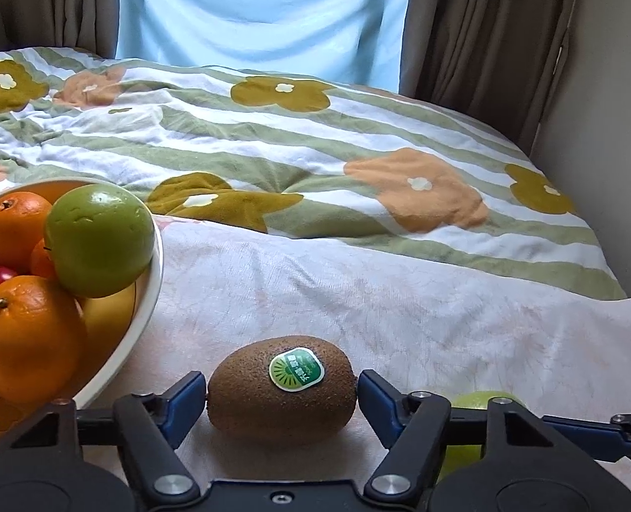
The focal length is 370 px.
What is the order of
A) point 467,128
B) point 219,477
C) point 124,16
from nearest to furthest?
1. point 219,477
2. point 467,128
3. point 124,16

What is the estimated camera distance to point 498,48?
102.4cm

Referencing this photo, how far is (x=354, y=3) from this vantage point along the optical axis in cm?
112.7

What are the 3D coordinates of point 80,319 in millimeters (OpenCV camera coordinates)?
(-104, 26, 139)

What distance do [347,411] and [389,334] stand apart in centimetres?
7.4

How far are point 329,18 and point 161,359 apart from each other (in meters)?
1.383

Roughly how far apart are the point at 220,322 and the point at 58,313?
0.279 feet

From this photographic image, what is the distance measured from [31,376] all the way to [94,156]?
0.665 metres

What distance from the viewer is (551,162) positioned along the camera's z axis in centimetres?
105.6

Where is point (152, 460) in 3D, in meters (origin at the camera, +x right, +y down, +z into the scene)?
(-0.033, 0.042, 0.062)

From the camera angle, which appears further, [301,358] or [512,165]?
[512,165]

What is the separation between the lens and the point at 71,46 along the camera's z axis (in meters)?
1.039

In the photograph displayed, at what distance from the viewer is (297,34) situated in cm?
121.1

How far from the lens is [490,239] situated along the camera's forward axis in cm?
61.9

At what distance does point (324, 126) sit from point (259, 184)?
27.2 centimetres

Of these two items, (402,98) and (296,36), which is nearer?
(402,98)

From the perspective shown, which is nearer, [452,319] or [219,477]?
[219,477]

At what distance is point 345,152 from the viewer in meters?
0.739

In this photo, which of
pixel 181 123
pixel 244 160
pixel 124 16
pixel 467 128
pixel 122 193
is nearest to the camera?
pixel 122 193

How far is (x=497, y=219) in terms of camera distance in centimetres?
66.3

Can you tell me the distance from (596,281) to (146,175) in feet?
2.757

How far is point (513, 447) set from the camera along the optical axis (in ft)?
0.207

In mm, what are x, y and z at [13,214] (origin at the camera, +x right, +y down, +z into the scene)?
(-172, -30, 160)
